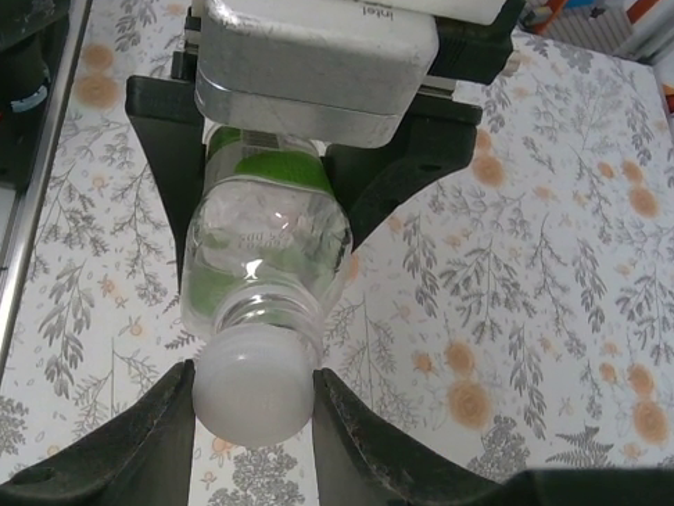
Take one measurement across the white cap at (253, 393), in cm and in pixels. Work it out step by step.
True size: about 3.4 cm
Edge pixels: (253, 325), (253, 447)
Size in the image = 447 - 325 = 122 px
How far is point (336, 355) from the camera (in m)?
0.461
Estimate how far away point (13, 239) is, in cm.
43.2
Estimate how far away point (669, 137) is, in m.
0.680
